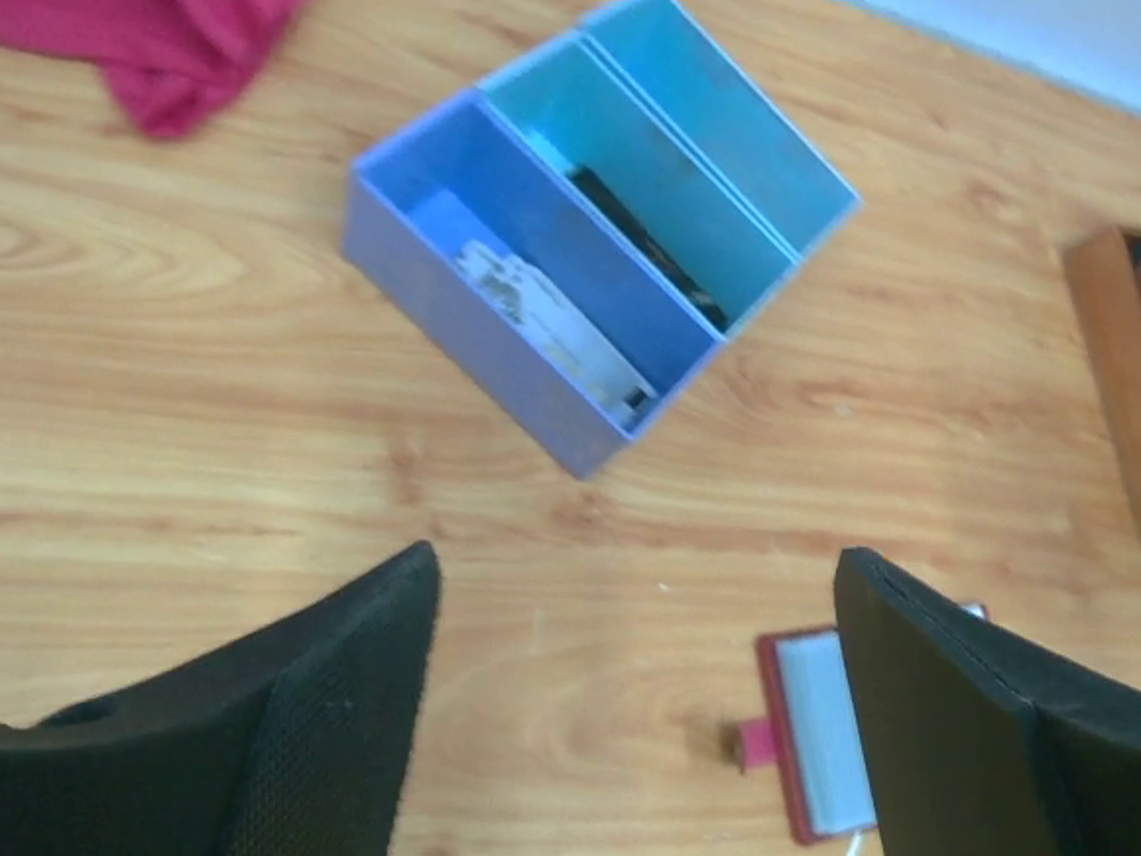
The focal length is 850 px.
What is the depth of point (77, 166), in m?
0.38
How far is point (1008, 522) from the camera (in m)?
0.55
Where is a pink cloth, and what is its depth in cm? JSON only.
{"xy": [132, 28], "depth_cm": 39.4}
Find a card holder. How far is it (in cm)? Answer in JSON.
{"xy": [805, 736], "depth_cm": 42.4}
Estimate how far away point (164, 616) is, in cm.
34.0
